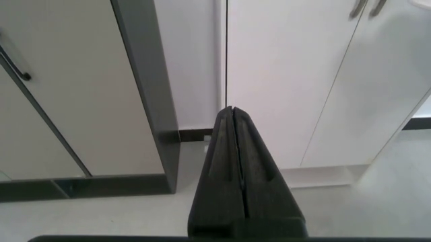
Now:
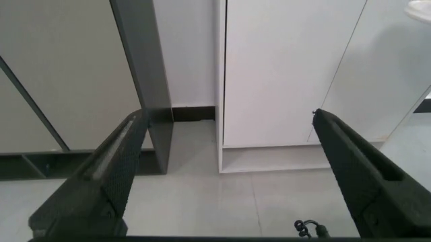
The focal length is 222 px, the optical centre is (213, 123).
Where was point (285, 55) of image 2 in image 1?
[277, 102]
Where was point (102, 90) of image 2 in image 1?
[122, 131]
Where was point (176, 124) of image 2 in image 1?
[183, 143]
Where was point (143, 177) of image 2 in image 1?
[155, 195]
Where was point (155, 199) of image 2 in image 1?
[167, 216]
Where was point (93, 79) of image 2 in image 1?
[115, 123]
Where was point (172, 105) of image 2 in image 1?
[179, 128]
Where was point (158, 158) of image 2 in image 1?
[167, 178]
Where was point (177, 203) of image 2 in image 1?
[186, 220]
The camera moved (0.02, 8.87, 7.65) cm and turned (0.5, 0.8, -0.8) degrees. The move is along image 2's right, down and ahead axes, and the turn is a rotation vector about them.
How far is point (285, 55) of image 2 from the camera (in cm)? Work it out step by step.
Same point in image 1: (277, 102)
Lens distortion: small
Without the rotation = (277, 102) rotated by (-0.5, -0.8, 0.8) degrees = (274, 105)
Disparity in y = 105 - 55 = 50 px
Pixels from centre = 105 - 123 = -18 px
Depth = (focal length * move down - pixels from centre * move ahead) / disparity = (222 * 8.87 - (-18) * 7.65) / 50 = (1969.14 - (-137.7)) / 50 = 2106.84 / 50 = 42.1 cm
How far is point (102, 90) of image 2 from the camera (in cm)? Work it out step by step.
Same point in image 1: (122, 131)
Lens distortion: small
Without the rotation = (122, 131) rotated by (-0.5, -0.8, 0.8) degrees = (118, 132)
Disparity in y = 132 - 90 = 42 px
Pixels from centre = 132 - 123 = 9 px
Depth = (focal length * move down - pixels from centre * move ahead) / disparity = (222 * 8.87 - 9 * 7.65) / 42 = (1969.14 - 68.85) / 42 = 1900.29 / 42 = 45.2 cm
